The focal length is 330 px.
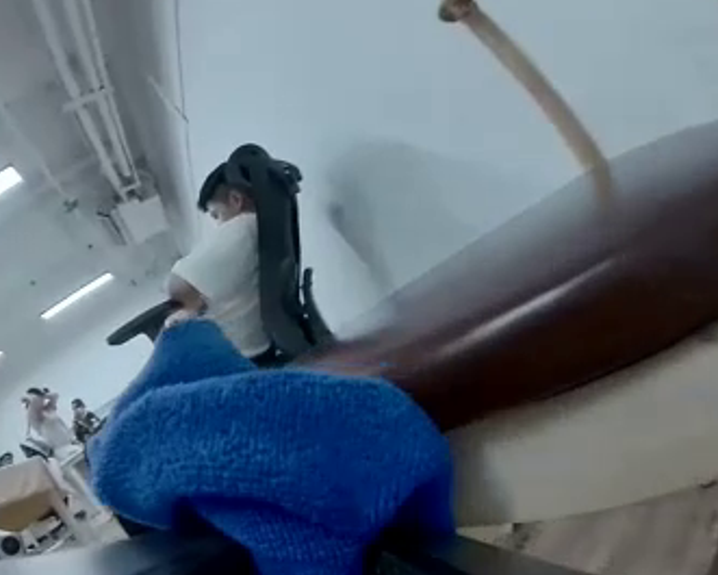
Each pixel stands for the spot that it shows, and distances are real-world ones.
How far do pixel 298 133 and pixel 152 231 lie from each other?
3.626m

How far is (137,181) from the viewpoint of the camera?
2.974m

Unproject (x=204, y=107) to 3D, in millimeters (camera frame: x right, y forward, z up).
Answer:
(-851, 1731, 1089)

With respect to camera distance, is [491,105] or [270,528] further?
[491,105]

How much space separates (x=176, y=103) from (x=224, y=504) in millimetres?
2671

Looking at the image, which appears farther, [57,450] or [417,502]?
[57,450]

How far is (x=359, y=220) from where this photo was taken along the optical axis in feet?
3.977

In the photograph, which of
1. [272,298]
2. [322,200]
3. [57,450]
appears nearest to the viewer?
[272,298]

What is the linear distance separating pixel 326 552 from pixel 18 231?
469.5 cm

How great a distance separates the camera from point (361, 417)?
7.9cm

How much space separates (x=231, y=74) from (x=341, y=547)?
68.22 inches

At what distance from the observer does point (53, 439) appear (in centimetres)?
225.1

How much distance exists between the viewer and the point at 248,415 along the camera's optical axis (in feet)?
0.237

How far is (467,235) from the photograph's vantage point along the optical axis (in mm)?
869

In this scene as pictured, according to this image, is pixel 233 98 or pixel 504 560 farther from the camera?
pixel 233 98

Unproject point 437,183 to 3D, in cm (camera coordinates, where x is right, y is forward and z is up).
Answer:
(20.4, 86.6, 27.4)

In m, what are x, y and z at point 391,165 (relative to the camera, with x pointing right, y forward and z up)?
(0.097, 0.958, 0.352)

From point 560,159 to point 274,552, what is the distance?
2.429 feet

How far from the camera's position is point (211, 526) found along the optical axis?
2.58 inches

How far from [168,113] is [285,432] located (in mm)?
3006

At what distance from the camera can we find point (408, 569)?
0.058 m

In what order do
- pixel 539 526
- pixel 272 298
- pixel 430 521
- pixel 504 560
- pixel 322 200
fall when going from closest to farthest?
pixel 504 560
pixel 430 521
pixel 539 526
pixel 272 298
pixel 322 200

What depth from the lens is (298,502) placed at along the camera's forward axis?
0.066 metres
